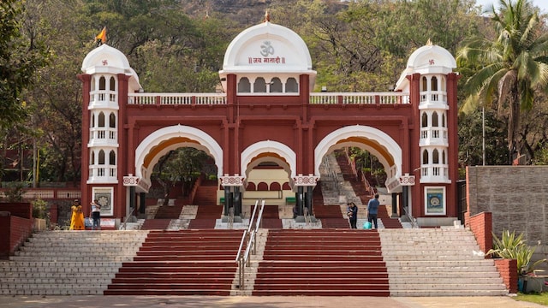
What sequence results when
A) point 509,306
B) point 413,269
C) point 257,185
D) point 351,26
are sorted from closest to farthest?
point 509,306, point 413,269, point 257,185, point 351,26

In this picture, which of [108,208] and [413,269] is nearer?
[413,269]

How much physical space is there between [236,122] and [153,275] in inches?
484

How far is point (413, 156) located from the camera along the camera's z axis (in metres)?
37.0

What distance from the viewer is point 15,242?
2853cm

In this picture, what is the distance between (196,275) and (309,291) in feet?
11.0

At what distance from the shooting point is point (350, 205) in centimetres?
3341

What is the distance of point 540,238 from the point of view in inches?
1170

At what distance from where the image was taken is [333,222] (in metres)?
37.2

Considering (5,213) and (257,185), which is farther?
(257,185)

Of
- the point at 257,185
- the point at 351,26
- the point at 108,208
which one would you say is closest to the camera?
the point at 108,208

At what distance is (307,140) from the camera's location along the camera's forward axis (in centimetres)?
3681

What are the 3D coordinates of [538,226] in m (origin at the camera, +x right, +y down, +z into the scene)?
(8.68, 2.38, 29.84)

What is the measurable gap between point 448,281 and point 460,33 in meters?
31.9

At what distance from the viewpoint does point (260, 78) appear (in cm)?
3744

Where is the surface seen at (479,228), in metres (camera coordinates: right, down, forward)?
(6.46, 2.36, 28.62)

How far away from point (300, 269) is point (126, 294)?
4.91 metres

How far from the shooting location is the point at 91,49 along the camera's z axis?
48656mm

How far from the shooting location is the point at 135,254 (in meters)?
28.1

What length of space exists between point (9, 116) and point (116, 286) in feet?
19.0

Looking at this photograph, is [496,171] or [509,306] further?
[496,171]

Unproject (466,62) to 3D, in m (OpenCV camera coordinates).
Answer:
(9.86, -4.72, 46.59)

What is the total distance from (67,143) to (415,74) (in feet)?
64.8
